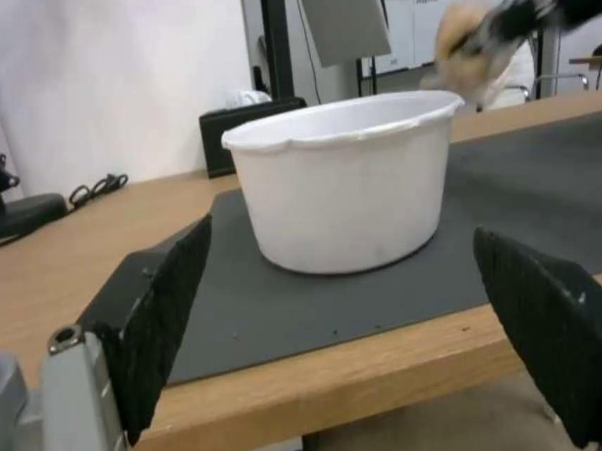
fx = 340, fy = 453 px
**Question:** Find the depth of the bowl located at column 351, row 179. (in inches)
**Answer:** 9.8

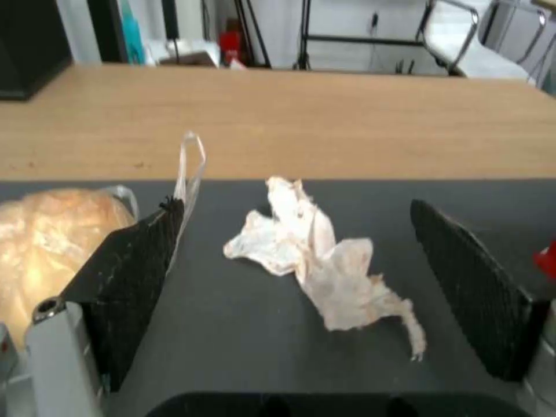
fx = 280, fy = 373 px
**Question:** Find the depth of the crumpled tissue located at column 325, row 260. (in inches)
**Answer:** 7.4

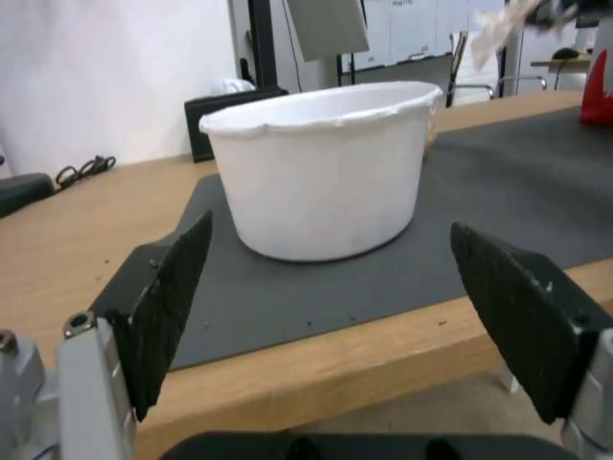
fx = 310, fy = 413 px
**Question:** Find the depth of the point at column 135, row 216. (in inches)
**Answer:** 17.1

